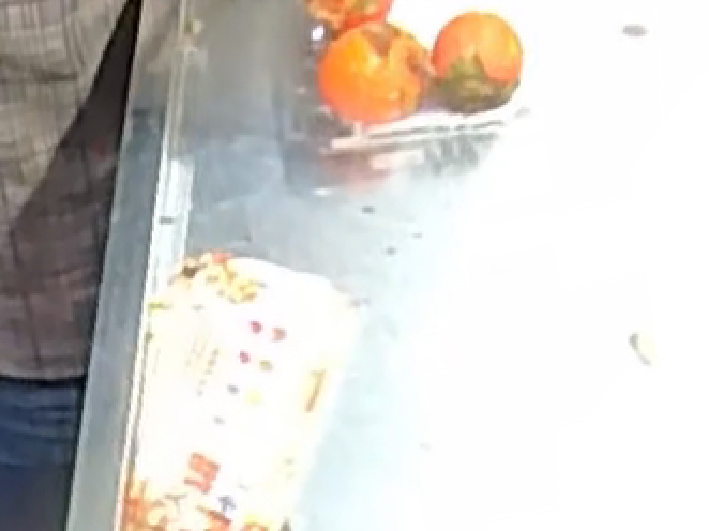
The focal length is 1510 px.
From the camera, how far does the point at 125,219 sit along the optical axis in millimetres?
594

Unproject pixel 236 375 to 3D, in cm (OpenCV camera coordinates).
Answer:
(-4.5, 4.2, 57.6)

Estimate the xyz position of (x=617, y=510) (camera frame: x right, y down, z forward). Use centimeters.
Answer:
(9.7, 9.0, 56.6)

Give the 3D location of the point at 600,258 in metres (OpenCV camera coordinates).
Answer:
(0.101, -0.003, 0.622)

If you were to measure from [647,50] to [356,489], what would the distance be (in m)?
0.244

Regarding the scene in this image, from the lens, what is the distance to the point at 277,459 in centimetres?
56.5

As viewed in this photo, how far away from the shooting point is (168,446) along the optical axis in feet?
1.838

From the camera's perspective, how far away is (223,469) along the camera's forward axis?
55.9 cm

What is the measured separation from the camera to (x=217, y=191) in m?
0.630

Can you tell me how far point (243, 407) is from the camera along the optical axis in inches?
22.51

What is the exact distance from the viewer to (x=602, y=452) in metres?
0.577

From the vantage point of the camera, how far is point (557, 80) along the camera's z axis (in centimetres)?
66.1

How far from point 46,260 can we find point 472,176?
0.267 meters

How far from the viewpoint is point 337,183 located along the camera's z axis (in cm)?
63.5

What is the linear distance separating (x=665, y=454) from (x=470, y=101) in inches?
6.49
